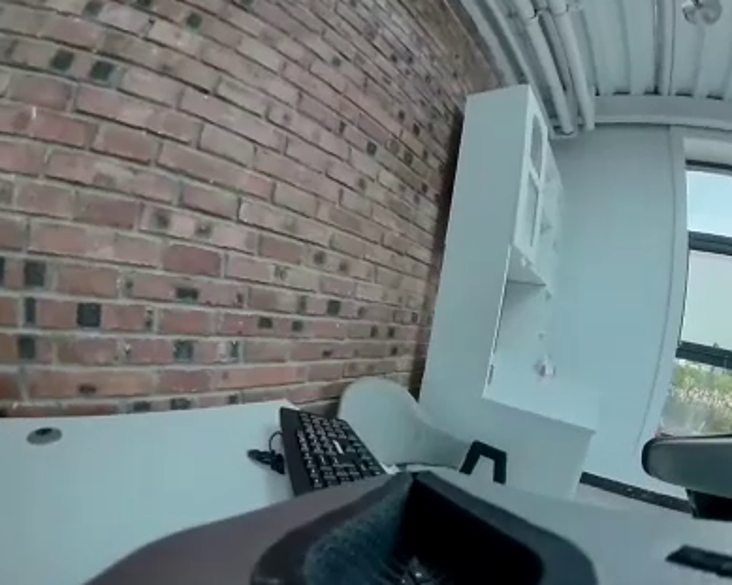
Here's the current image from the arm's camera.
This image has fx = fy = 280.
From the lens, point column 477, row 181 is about 0.978 m away.
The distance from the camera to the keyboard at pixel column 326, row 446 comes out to 0.378 m.
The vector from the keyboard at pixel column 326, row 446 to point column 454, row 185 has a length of 1.008 m.
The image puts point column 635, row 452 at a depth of 1.185 m.
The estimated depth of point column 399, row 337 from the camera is 1.001 m.
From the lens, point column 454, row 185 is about 1.046 m away.
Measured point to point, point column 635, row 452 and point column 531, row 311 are 1.270 m apart.
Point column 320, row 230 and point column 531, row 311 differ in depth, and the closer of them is point column 320, row 230.
